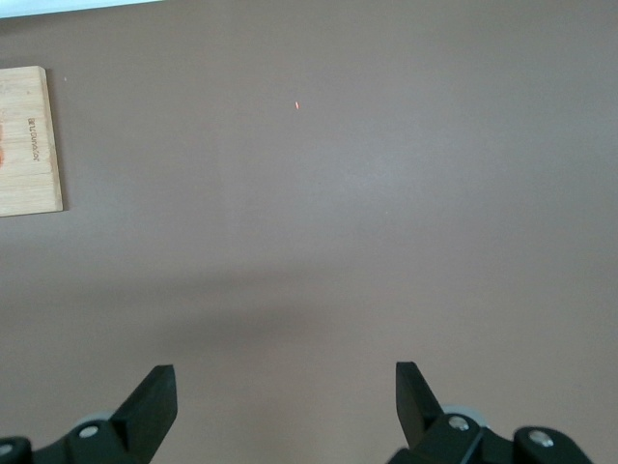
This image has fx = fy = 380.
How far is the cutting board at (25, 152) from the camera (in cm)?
63.1
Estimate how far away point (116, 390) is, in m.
0.658
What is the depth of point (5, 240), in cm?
64.8
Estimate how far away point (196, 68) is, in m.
0.622
